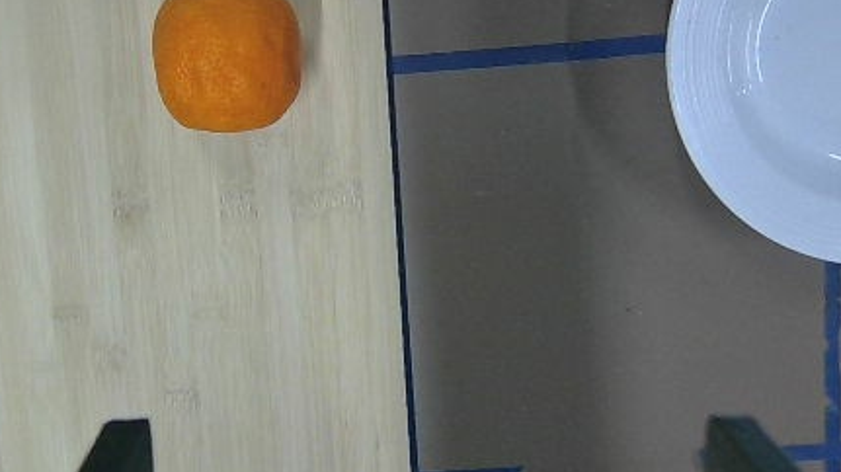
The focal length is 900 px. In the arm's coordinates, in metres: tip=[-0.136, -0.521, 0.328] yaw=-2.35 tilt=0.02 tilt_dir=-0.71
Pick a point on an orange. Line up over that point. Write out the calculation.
Orange: pixel (225, 43)
Where the gripper would land: (380, 171)
Offset right in the image ≈ -0.070 m
Offset up in the image ≈ 0.070 m
Image right, in the arm's axes = (cos(yaw), sin(yaw)) = (cos(-2.35), sin(-2.35)) = (-0.703, -0.711)
Image up, in the arm's axes = (-sin(yaw), cos(yaw)) = (0.711, -0.703)
Move = offset right × image right + offset up × image up = -0.070 × (-0.703, -0.711) + 0.070 × (0.711, -0.703) = (0.099, 0.001) m
New position = tip + move = (-0.136, -0.521) + (0.099, 0.001) = (-0.037, -0.520) m
Length of the move = √(0.099² + 0.001²) = 0.099 m
Lined up before moving (within 0.02 m)? 0.099 ≥ 0.02, so no
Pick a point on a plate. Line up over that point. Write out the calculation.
Plate: pixel (820, 36)
Where the gripper would land: (380, 171)
Offset right in the image ≈ 0.232 m
Offset up in the image ≈ 0.066 m
Image right, in the arm's axes = (cos(yaw), sin(yaw)) = (cos(-2.35), sin(-2.35)) = (-0.703, -0.711)
Image up, in the arm's axes = (-sin(yaw), cos(yaw)) = (0.711, -0.703)
Move = offset right × image right + offset up × image up = 0.232 × (-0.703, -0.711) + 0.066 × (0.711, -0.703) = (-0.116, -0.211) m
New position = tip + move = (-0.136, -0.521) + (-0.116, -0.211) = (-0.252, -0.732) m
Length of the move = √((-0.116)² + (-0.211)²) = 0.241 m
Lined up before moving (within 0.02 m)? 0.241 ≥ 0.02, so no
